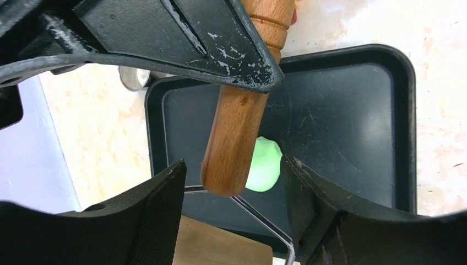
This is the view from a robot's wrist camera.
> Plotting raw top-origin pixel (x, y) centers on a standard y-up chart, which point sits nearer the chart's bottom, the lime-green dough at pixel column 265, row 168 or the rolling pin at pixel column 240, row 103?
the rolling pin
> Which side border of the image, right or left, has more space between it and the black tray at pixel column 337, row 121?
left
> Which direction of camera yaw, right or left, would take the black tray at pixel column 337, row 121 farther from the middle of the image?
left
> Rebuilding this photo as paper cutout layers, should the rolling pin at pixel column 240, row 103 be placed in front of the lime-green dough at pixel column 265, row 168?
yes
